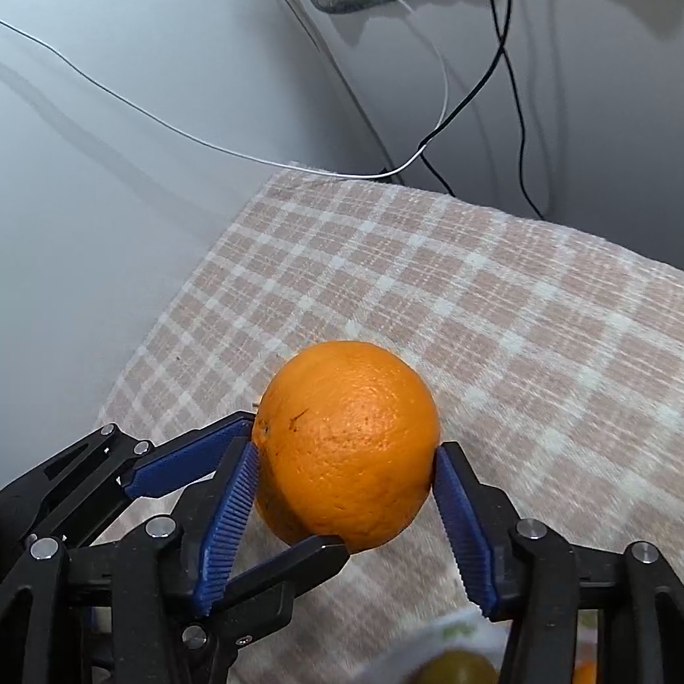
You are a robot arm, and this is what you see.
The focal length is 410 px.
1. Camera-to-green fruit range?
roughly 0.109 metres
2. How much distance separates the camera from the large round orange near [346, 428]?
roughly 0.104 metres
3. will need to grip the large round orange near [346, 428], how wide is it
roughly 0.054 metres
